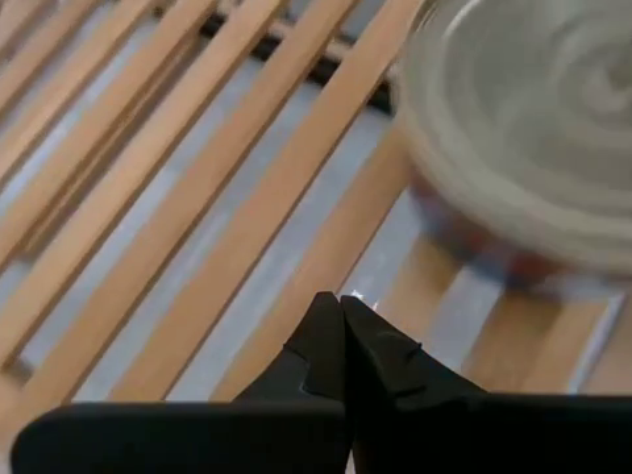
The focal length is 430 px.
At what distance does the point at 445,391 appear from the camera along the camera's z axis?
0.061 meters

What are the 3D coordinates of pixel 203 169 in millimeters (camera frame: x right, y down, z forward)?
(-41, -24, 151)

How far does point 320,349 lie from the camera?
7.4cm

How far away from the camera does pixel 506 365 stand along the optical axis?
123 millimetres

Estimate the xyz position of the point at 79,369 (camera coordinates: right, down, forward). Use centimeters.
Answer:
(-7.3, 4.1, 12.6)

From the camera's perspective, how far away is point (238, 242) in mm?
140

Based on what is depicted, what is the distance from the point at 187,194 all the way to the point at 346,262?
0.063 m

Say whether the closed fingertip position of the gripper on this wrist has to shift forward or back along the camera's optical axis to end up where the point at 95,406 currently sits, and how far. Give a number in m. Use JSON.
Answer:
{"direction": "back", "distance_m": 0.075}

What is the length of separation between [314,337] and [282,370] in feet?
0.044

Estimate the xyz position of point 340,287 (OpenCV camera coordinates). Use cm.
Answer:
(0.7, 1.5, 12.3)

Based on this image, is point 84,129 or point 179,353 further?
point 84,129

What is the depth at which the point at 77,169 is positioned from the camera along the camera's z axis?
6.19 inches

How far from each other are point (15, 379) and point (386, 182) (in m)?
0.133

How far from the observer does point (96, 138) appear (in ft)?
0.536

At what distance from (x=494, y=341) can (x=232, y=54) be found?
14.1 cm

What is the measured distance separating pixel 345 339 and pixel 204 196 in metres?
0.084

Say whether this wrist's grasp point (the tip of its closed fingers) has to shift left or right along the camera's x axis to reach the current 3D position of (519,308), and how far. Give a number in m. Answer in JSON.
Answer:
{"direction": "right", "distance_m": 0.054}

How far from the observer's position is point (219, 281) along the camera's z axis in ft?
0.440

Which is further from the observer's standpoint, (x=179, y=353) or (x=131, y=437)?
(x=179, y=353)

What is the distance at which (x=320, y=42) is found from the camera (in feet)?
0.536

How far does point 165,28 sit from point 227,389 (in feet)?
0.500

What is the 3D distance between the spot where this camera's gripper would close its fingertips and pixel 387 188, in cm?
4.4

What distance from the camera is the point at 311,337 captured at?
3.09 inches

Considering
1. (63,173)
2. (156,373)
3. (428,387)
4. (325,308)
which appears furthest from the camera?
(63,173)

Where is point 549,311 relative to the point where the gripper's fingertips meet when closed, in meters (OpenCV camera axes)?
(0.063, 0.003, 0.017)

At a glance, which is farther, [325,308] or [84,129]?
[84,129]

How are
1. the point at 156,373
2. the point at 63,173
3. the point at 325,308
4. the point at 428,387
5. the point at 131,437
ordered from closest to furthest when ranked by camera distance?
1. the point at 131,437
2. the point at 428,387
3. the point at 325,308
4. the point at 156,373
5. the point at 63,173
